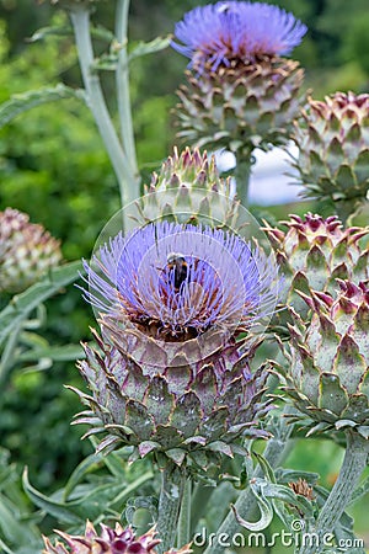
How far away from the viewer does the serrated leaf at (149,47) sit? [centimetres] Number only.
77.7

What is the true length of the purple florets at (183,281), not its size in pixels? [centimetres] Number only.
7.0

